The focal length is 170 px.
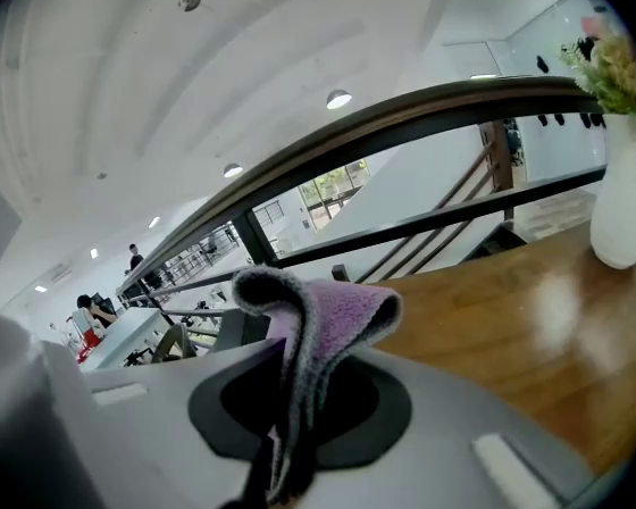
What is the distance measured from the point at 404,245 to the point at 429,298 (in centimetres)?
161.5

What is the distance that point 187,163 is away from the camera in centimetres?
404.9

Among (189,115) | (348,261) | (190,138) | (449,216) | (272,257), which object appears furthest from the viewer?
(190,138)

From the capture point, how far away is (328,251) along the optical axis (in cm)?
44.4

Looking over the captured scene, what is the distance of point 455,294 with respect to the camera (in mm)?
237

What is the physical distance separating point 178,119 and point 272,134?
2.83 metres

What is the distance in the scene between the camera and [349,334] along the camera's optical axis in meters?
0.07

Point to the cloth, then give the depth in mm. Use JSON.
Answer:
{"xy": [325, 316], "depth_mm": 81}

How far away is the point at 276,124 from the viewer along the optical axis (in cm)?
453.2

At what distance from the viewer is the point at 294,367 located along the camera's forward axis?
0.247 ft

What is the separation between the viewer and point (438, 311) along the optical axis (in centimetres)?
22.6

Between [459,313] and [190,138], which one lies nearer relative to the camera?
[459,313]

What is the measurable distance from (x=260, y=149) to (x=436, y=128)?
20.946 ft

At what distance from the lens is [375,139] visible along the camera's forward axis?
291 millimetres

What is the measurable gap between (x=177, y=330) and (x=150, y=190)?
5.58 m

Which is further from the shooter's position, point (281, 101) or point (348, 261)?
point (281, 101)

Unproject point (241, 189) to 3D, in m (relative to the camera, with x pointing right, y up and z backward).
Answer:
(-0.194, 0.168, -0.399)

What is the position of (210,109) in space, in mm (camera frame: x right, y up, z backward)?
(-2565, 3604, -3022)
